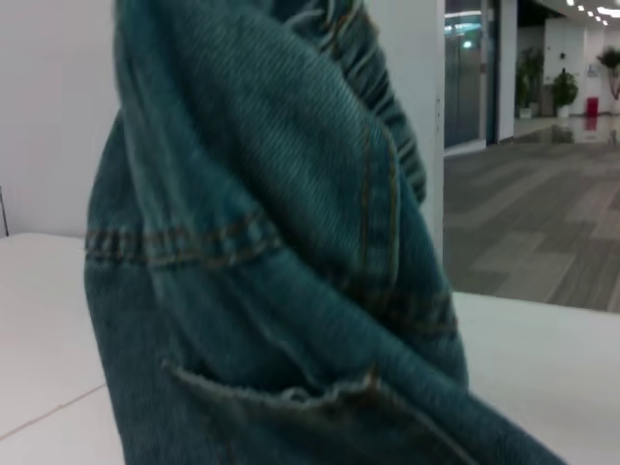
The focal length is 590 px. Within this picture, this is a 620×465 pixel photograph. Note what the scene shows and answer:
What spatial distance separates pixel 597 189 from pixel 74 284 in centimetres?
430.9

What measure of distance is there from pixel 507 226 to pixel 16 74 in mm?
3064

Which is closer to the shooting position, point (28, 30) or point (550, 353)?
point (550, 353)

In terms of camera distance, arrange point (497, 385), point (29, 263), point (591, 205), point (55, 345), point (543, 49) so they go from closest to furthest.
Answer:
1. point (497, 385)
2. point (55, 345)
3. point (29, 263)
4. point (591, 205)
5. point (543, 49)

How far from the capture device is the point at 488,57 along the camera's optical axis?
4810 millimetres

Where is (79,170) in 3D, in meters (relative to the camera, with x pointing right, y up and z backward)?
(-0.337, 0.097, -0.897)

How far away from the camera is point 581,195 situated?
13.577 ft

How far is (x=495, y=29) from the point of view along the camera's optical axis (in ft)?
15.694

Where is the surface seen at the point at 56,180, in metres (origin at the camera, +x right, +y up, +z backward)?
(-0.384, 0.085, -0.925)

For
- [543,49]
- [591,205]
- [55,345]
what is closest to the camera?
[55,345]

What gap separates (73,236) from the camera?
0.949 meters

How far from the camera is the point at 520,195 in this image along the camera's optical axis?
4.247 meters

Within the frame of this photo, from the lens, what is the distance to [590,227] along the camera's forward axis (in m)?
3.349

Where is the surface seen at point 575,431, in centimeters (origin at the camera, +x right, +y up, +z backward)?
(16.5, -11.9, -36.2)

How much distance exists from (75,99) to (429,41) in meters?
0.511

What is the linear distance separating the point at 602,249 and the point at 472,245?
61.2 cm

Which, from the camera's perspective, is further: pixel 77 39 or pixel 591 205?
pixel 591 205

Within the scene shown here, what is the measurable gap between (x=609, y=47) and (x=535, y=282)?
11.534ft

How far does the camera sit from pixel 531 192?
4331 mm

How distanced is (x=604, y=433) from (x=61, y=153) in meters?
0.810

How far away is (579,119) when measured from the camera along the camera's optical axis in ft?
17.596

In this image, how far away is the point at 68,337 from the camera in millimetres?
549

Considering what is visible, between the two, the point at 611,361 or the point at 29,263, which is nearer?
the point at 611,361
